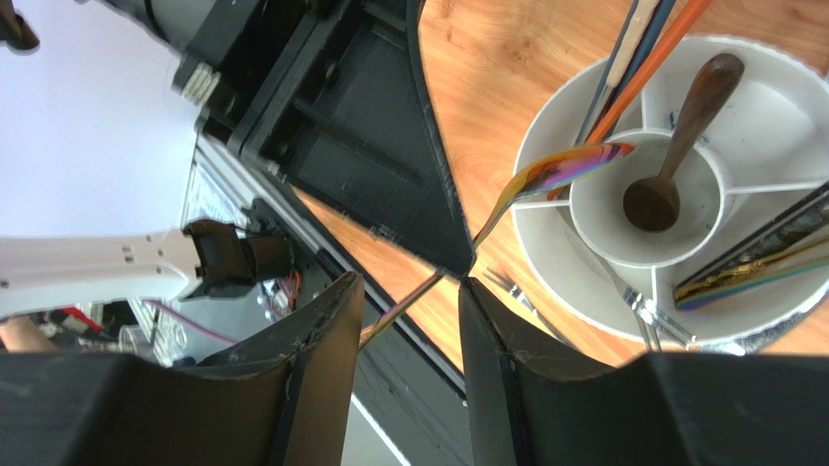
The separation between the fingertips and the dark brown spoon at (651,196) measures 16.7 centimeters.
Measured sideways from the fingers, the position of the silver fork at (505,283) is 8.5 centimeters right.
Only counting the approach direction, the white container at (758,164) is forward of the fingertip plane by 10.8 centimeters.
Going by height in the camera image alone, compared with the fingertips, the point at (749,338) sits lower.
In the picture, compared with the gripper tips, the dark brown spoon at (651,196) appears higher.
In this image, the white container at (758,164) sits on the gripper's right.
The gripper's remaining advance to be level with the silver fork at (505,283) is 11.8 centimeters.
